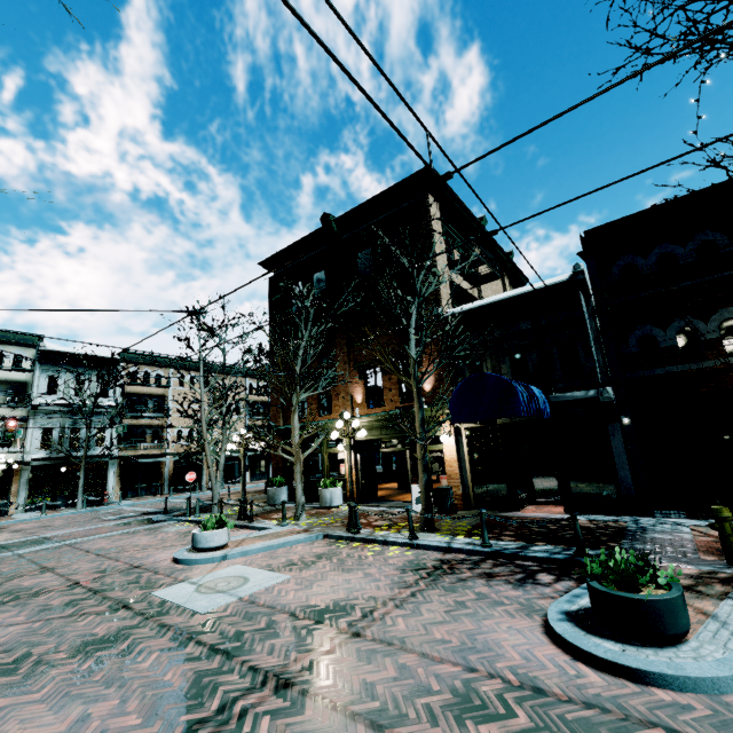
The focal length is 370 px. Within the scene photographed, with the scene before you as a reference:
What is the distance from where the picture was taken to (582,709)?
140 inches

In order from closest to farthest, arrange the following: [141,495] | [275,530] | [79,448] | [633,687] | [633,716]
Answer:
[633,716] < [633,687] < [275,530] < [79,448] < [141,495]

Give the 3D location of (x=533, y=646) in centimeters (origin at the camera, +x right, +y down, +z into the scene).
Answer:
(212, 357, 467)

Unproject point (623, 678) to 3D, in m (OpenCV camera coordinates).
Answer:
(2.76, 3.35, 3.93)

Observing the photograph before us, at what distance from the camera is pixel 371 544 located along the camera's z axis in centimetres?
1020

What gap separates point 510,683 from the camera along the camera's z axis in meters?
4.01

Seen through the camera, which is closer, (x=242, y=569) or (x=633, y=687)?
(x=633, y=687)

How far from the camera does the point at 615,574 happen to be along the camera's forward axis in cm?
484

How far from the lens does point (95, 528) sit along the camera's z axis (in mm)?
16438

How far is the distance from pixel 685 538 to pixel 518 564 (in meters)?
3.90

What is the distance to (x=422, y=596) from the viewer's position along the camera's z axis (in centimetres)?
648

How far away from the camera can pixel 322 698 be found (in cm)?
399

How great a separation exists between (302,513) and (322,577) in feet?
20.6

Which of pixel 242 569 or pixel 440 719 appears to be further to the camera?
pixel 242 569

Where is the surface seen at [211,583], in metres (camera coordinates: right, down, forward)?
(-3.36, 4.69, 7.93)

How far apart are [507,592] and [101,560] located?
11.2m

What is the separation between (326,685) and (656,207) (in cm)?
1513

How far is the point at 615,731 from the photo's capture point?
3266 millimetres

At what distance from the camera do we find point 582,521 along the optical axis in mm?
10500

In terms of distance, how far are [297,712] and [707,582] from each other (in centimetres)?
654

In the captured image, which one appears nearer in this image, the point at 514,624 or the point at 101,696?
the point at 101,696

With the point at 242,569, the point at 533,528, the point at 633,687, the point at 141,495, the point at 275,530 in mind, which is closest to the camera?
the point at 633,687

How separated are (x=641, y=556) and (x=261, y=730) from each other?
191 inches
